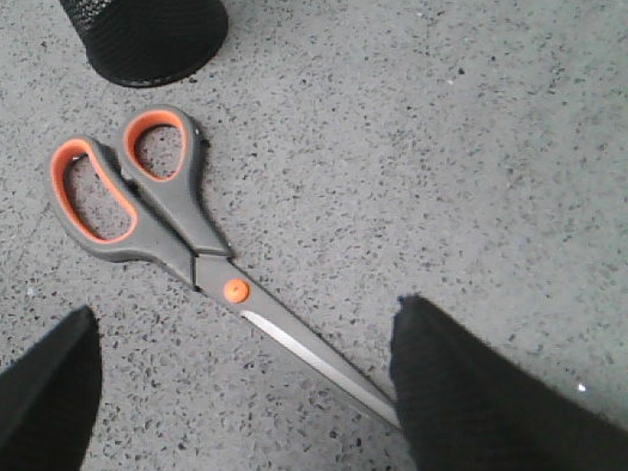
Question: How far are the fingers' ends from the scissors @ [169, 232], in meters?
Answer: Approximately 0.144 m.

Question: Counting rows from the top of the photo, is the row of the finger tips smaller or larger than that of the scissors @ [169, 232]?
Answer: Larger.

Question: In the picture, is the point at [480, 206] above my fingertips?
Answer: Yes.

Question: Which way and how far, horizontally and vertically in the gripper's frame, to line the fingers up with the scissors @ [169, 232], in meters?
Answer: Left by 0.034 m and down by 0.037 m.

